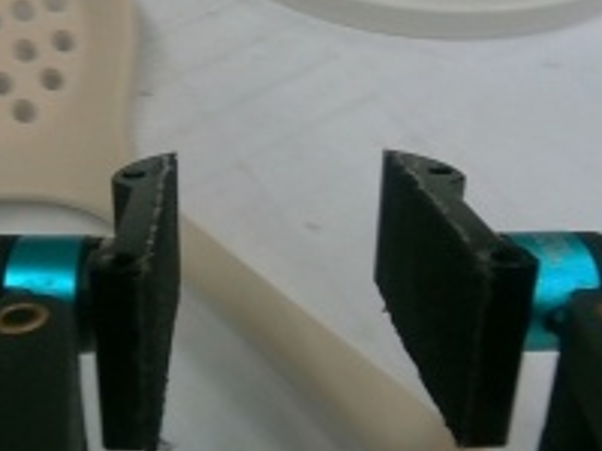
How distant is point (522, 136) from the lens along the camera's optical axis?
0.196m

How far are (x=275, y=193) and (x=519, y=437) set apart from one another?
0.082m

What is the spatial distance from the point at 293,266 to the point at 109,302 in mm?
99

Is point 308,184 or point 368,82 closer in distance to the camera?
point 308,184

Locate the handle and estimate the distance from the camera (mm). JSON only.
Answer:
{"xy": [284, 320], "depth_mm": 161}

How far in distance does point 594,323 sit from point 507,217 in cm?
11.1

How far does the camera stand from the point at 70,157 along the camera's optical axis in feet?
0.585

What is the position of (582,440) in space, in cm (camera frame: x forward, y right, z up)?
(7.4, 2.9, -2.2)

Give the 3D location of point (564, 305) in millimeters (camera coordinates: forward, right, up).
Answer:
(82, 31, -9)

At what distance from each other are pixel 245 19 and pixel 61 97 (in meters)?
0.069

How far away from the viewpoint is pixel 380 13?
0.210 metres

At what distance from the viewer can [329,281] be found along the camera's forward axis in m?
0.169

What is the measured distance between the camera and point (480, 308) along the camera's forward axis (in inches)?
3.14

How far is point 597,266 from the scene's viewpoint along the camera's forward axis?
0.279 ft

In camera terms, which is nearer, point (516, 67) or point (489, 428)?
point (489, 428)

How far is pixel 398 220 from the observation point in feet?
0.345

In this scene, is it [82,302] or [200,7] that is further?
[200,7]

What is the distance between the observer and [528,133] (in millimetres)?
197
